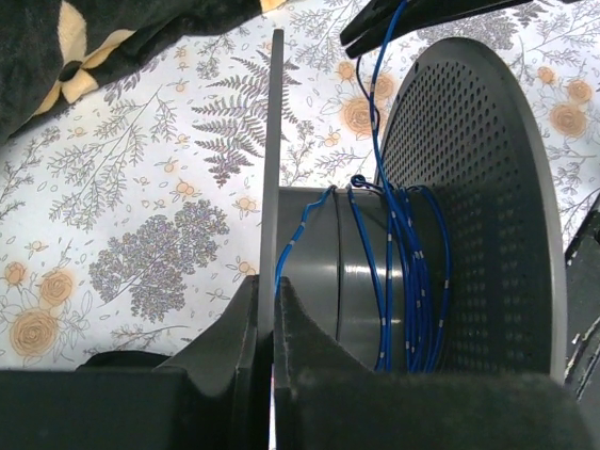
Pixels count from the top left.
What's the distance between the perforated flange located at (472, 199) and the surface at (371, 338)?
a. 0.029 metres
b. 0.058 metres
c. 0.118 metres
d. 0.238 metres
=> b
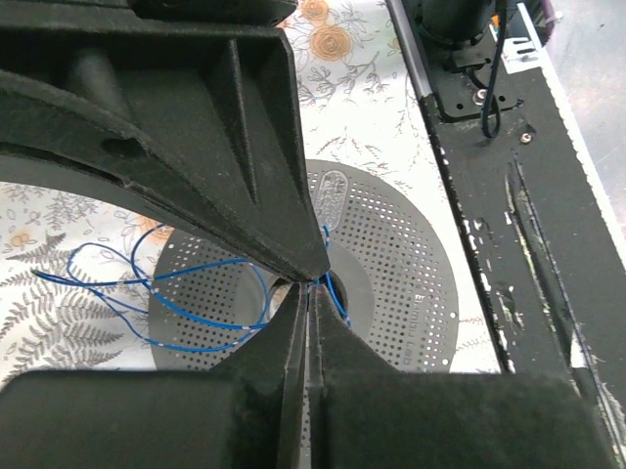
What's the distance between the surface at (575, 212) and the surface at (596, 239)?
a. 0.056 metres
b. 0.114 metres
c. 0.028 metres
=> c
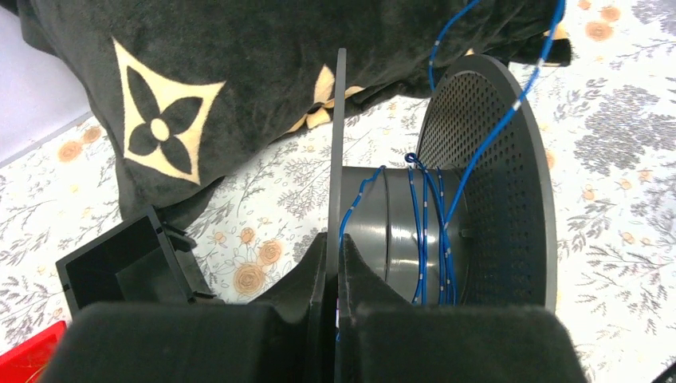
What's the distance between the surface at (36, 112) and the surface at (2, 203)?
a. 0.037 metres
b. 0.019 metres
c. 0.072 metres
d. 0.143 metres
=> d
